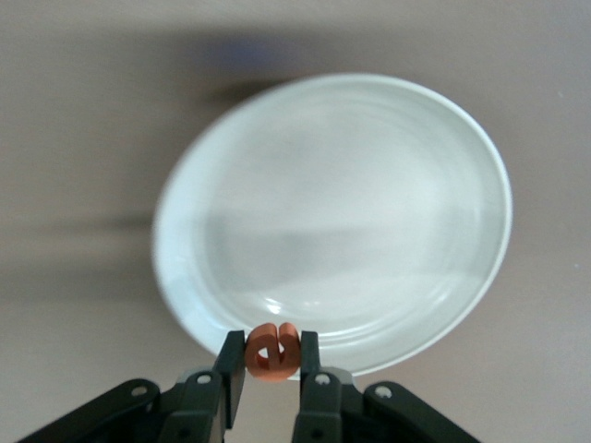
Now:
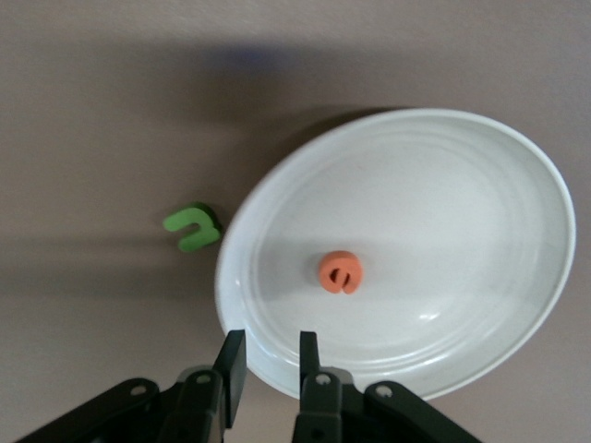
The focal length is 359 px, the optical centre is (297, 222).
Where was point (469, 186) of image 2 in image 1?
[401, 150]
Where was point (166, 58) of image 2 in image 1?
[71, 50]
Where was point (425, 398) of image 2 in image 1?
[388, 364]
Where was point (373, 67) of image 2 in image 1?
[282, 38]
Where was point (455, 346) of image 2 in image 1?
[413, 311]
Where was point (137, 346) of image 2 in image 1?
[102, 338]
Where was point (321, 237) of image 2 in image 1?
[260, 215]
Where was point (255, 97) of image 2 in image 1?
[168, 81]
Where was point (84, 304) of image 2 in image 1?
[42, 301]
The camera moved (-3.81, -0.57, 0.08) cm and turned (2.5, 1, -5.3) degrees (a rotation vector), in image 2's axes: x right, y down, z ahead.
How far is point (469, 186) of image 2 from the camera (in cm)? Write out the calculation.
Same point in image 1: (401, 150)
Lens distortion: small
Corrected for the turn = (401, 150) rotated by (-2.5, -1, 5.3) degrees = (399, 176)
Parallax in x = 399 - 469 = -70 px
Pixels from centre = 399 - 297 = 102 px
Depth = (focal length * move right - pixels from centre * move ahead) / parallax = (359 * (-3.81) - 102 * 0.08) / (-70) = (-1367.79 - 8.16) / (-70) = -1375.95 / (-70) = 19.7 cm
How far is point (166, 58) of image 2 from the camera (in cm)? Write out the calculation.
Same point in image 1: (71, 50)
Lens distortion: small
Corrected for the turn = (71, 50) rotated by (-2.5, -1, 5.3) degrees = (83, 47)
Parallax in x = 83 - 166 = -83 px
Pixels from centre = 83 - 297 = -214 px
Depth = (focal length * move right - pixels from centre * move ahead) / parallax = (359 * (-3.81) - (-214) * 0.08) / (-83) = (-1367.79 - (-17.12)) / (-83) = -1350.67 / (-83) = 16.3 cm
